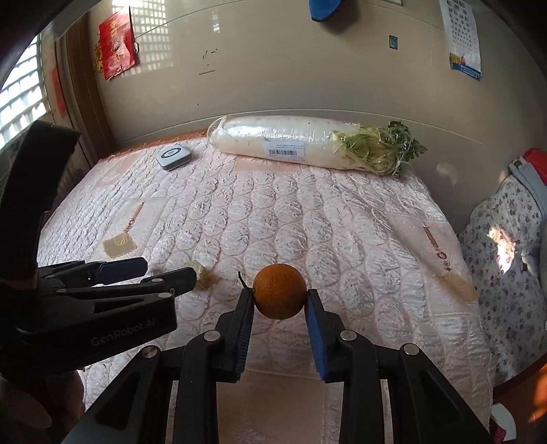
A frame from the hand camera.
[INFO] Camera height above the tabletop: 6.1 inches
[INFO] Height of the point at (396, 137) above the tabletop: 2.5 inches
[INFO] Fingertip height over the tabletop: 1.3 inches
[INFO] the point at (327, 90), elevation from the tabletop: 2.2 inches
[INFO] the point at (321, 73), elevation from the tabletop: 4.4 inches
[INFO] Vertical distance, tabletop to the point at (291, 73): 4.4 inches
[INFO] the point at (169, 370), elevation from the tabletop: 3.1 inches
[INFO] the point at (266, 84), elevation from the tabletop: 3.2 inches
